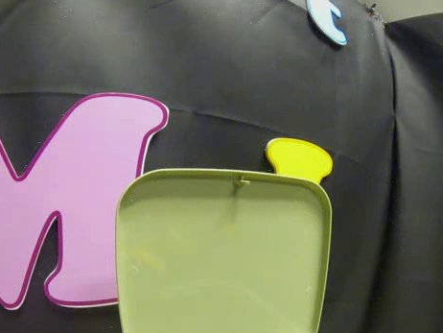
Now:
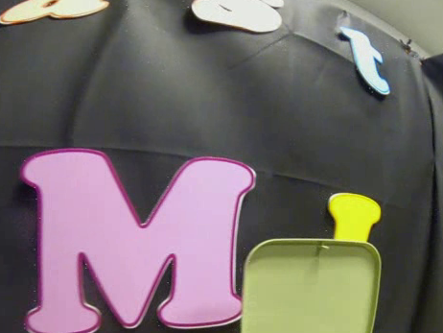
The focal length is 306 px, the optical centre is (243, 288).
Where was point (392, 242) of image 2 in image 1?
[346, 198]
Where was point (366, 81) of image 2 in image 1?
[320, 29]
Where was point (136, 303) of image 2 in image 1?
[16, 278]
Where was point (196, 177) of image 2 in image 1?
[87, 115]
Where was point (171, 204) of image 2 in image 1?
[54, 150]
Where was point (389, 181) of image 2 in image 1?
[342, 132]
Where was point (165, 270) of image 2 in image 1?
[48, 232]
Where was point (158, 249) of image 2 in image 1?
[38, 206]
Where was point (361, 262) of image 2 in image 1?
[303, 208]
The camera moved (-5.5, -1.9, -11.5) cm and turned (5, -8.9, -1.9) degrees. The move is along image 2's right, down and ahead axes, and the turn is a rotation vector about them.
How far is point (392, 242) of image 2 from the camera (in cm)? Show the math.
Same point in image 1: (346, 198)
Lens distortion: too large to triangulate
Depth by eye ≈ 68.6 cm
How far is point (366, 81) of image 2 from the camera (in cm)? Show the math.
Same point in image 1: (320, 29)
Lens distortion: too large to triangulate
Depth by eye ≈ 56.7 cm
